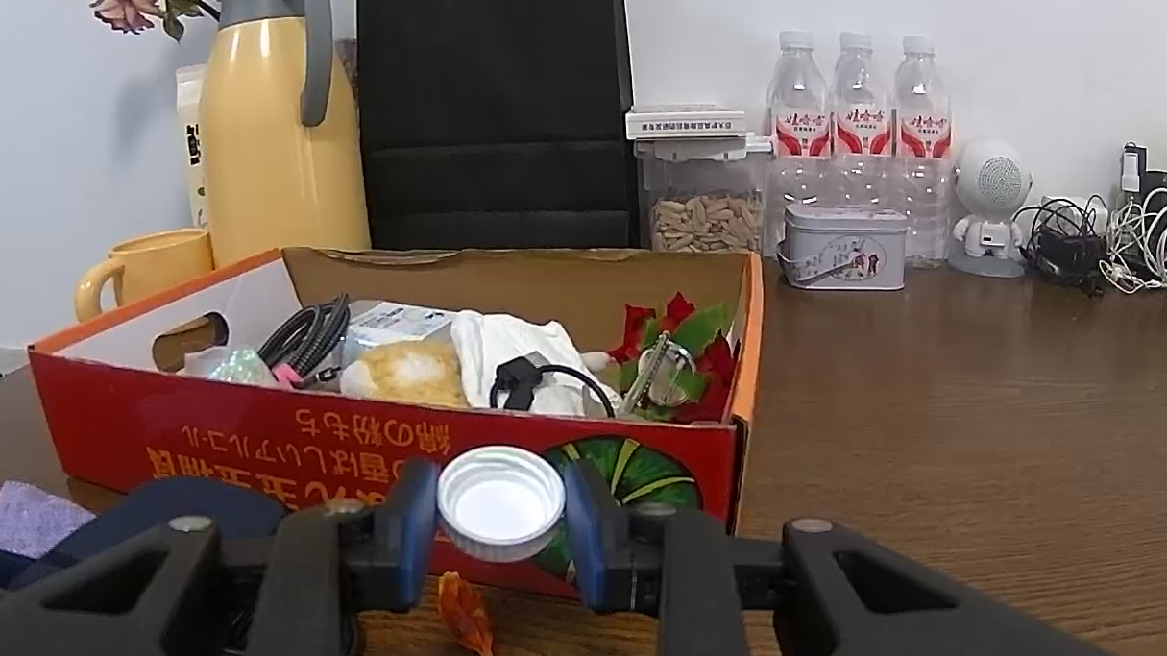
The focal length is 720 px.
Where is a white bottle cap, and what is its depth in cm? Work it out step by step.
Position in the image: (500, 498)
Edge pixels: (500, 446), (500, 561)
Apparent size = 561 − 446 = 115 px
Actual size ≈ 2.1 cm
Depth = focal length × actual size / apparent size = 720 × 2.1 / 115 = 13.1 cm
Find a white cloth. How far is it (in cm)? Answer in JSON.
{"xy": [485, 342], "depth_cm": 29.2}
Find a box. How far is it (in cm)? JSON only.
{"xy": [127, 424], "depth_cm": 28.0}
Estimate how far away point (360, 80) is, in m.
0.66
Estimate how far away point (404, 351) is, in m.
0.30
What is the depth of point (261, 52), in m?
0.53
